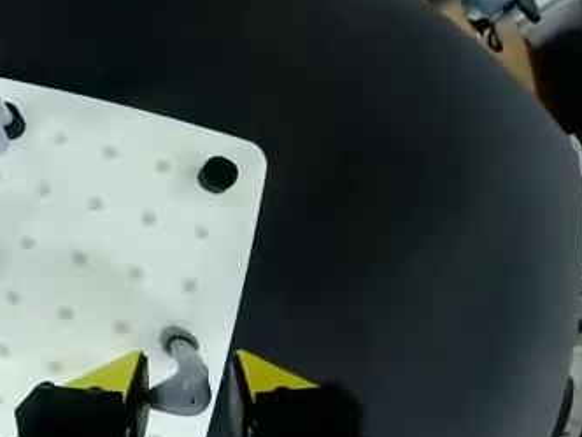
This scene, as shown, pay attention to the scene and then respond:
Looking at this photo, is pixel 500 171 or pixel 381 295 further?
pixel 500 171

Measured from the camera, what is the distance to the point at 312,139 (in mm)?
167

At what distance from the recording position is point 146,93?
0.137 meters

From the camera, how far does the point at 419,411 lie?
0.176 meters

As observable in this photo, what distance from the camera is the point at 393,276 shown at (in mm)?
176

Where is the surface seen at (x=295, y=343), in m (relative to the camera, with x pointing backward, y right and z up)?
(-0.148, 0.003, -0.051)

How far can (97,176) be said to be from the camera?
11.7 centimetres

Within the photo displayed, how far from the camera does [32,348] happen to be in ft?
0.321

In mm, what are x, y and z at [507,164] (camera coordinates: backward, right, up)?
(-245, 167, 40)

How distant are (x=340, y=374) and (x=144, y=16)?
0.604ft

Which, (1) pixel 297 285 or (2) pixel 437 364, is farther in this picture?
(2) pixel 437 364

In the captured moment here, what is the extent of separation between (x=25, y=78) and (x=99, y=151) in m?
0.051

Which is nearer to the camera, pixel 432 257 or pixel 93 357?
pixel 93 357

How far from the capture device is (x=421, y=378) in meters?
0.178

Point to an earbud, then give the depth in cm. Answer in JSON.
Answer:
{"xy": [181, 346], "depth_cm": 10.6}

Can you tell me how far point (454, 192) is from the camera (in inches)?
8.16

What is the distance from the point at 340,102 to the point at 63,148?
0.422ft

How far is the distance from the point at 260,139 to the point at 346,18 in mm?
104
